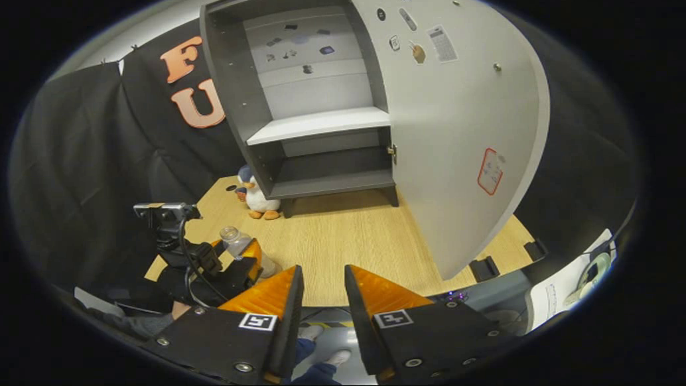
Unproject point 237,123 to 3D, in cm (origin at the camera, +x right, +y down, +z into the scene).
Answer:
(-26.5, -20.3, 46.2)

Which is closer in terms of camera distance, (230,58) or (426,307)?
(426,307)

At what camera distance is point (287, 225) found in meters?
0.717

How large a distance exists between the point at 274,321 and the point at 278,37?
79.0 centimetres

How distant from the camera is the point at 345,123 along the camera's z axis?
530 millimetres

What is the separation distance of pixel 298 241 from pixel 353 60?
72.6cm

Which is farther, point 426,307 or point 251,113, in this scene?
point 251,113

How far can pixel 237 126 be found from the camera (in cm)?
46.9

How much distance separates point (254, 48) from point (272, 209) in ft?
2.235

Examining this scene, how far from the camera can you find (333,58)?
58.7cm

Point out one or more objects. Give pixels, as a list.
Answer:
- bottle (232, 237)
- cabinet (324, 186)

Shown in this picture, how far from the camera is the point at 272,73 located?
58.6cm

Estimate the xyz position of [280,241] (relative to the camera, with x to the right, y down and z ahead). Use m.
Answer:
(-0.200, 0.184, 0.657)

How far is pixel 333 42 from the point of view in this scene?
542mm

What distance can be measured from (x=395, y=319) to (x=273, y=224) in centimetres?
71.7

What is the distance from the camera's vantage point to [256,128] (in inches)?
22.89

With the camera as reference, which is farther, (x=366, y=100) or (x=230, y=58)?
(x=366, y=100)

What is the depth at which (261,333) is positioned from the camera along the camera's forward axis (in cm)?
6.1
